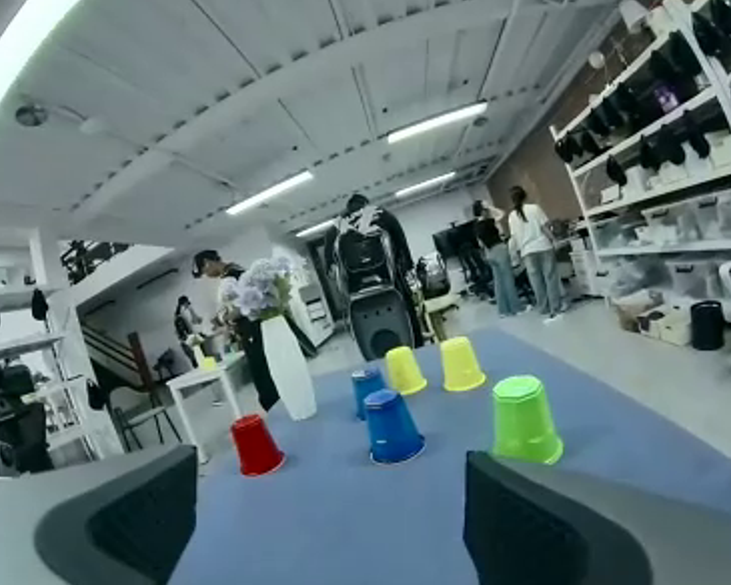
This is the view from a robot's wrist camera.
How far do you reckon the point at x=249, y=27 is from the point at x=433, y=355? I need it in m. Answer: roughly 2.35 m
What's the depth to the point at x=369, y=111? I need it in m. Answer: Maybe 3.30 m.
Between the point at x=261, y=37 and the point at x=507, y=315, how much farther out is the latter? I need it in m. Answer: It's 2.38 m deeper.
